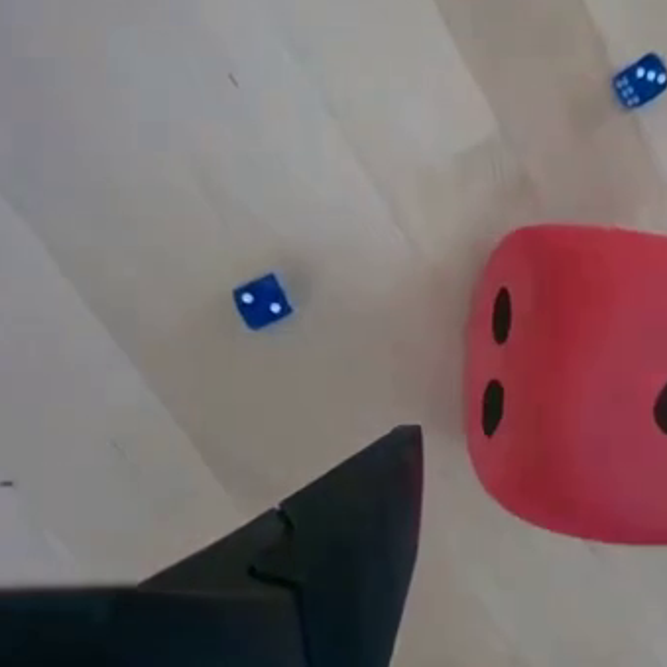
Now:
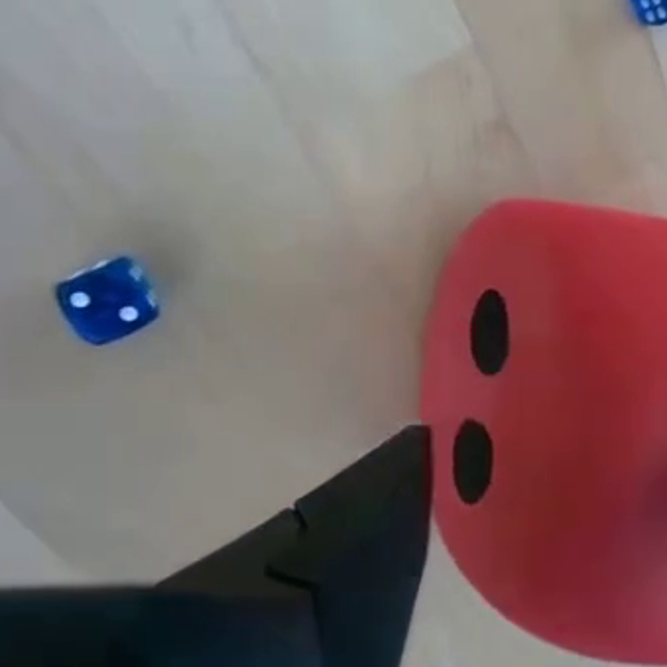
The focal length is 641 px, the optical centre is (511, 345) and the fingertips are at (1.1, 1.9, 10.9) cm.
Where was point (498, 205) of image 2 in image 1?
[518, 234]
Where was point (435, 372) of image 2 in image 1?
[473, 349]
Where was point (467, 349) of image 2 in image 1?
[489, 330]
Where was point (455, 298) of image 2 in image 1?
[483, 296]
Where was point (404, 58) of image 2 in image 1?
[452, 143]
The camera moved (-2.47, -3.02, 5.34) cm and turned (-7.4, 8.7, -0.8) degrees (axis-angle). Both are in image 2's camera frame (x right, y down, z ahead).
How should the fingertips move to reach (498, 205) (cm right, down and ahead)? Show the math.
Match in image 1: (518, 234)
Lens distortion: small
Corrected for the turn = (518, 234) rotated by (7.4, -8.7, 0.8) degrees = (421, 144)
Shift in x = 421 - 498 = -77 px
Pixels from centre = 421 - 511 = -90 px
Depth = (focal length × move right - pixels from centre × move ahead) / shift = (641 × (-2.47) - (-90) × 5.34) / (-77) = (-1583.27 - (-480.6)) / (-77) = -1102.67 / (-77) = 14.3 cm
Right of the camera = (x - centre x) × depth / focal length = (498 - 511) × 14.3 / 641 = -0.3 cm
Down from the camera = (y - centre y) × depth / focal length = (205 - 345) × 14.3 / 641 = -3.1 cm
From the fingertips = (right, down, depth) - fingertips = (-0.3, -3.1, 14.3) - (1.1, 1.9, 10.9) = (-1.4, -5.0, 3.4) cm
Would the fingertips close on that exact spot? no
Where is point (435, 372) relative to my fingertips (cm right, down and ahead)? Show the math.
Match in image 1: (473, 349)
Lens distortion: small
Corrected for the turn = (473, 349) rotated by (7.4, -8.7, 0.8) degrees = (373, 264)
Shift in y = 264 - 372 = -108 px
Pixels from centre = 264 - 345 = -81 px
Depth = (focal length × move down - pixels from centre × move ahead) / shift = (641 × (-3.02) - (-81) × 5.34) / (-108) = (-1935.82 - (-432.54)) / (-108) = -1503.28 / (-108) = 13.9 cm
Right of the camera = (x - centre x) × depth / focal length = (435 - 511) × 13.9 / 641 = -1.6 cm
Down from the camera = (y - centre y) × depth / focal length = (372 - 345) × 13.9 / 641 = 0.6 cm
From the fingertips = (right, down, depth) - fingertips = (-1.6, 0.6, 13.9) - (1.1, 1.9, 10.9) = (-2.7, -1.3, 3.0) cm
Would the fingertips close on that exact spot? no
